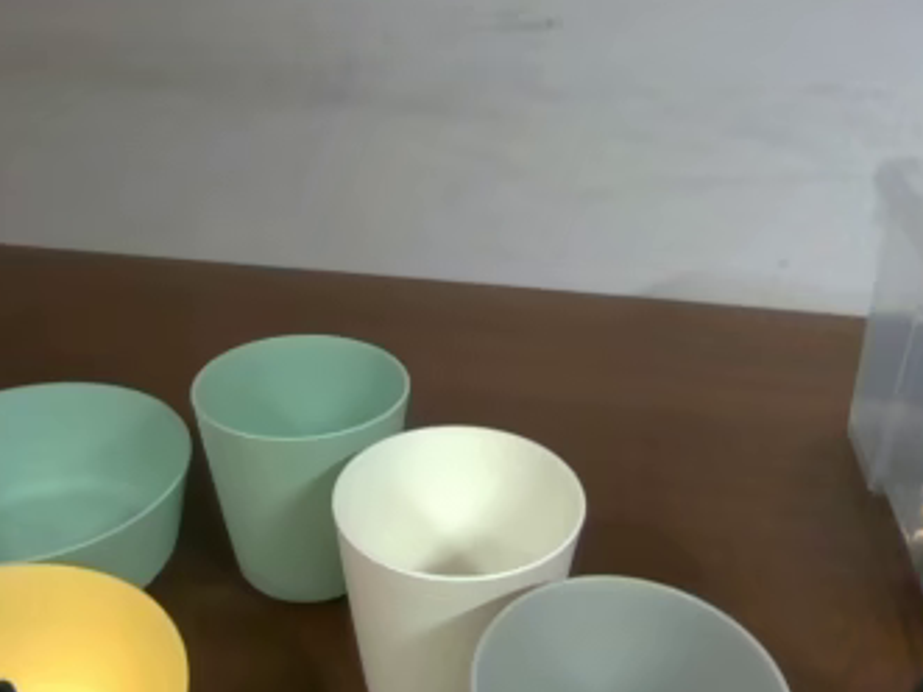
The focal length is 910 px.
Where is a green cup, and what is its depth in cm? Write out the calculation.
Position in the image: (296, 400)
Opposite edges: (301, 336), (301, 601)
Apparent span = 601 - 336 = 265 px
Physical span ≈ 10.4 cm
Distance = focal length × physical span / apparent span = 910 × 10.4 / 265 = 35.7 cm
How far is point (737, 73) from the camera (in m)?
0.55
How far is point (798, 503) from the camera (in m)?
0.42
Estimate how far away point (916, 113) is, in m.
0.54
